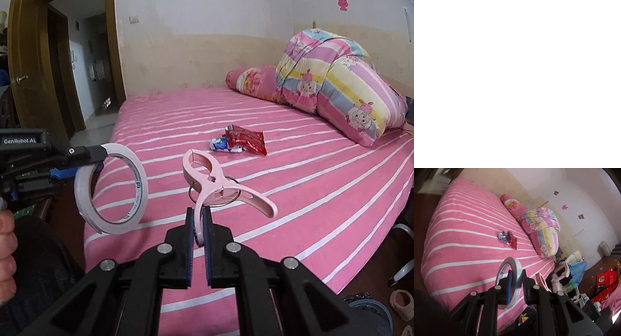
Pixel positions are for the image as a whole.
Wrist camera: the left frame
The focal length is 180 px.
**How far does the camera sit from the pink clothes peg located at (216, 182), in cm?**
Its depth is about 13.8 cm.

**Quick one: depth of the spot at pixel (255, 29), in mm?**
I'd estimate 1590 mm.

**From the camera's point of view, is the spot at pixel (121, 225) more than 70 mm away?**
Yep

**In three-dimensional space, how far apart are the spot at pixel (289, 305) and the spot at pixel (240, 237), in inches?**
They're about 8.0 in apart.

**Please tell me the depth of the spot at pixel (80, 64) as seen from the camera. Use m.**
Estimated at 2.279 m.

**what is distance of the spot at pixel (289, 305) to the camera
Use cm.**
It's about 4.9 cm away.

